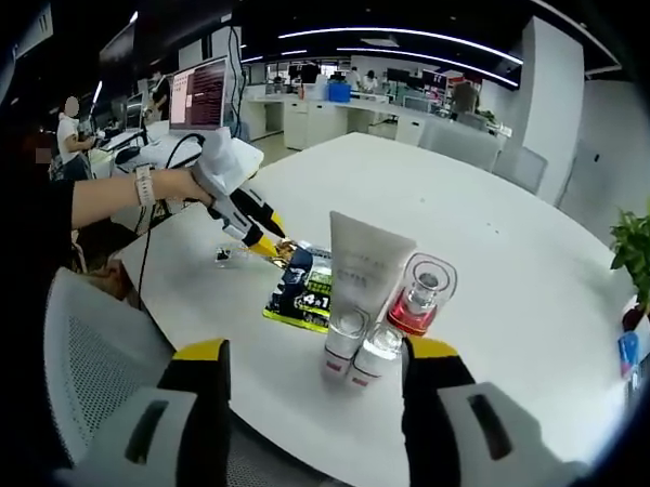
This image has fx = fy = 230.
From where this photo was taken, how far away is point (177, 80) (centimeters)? Approx. 49.9 centimeters
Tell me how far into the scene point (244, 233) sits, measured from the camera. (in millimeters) Approx. 305 millimeters
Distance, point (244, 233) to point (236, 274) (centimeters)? Approx. 8.2 centimeters
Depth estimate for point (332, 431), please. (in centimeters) Approx. 18.0 centimeters
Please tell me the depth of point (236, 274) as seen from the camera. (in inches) Approx. 13.7 inches
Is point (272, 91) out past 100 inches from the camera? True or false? True
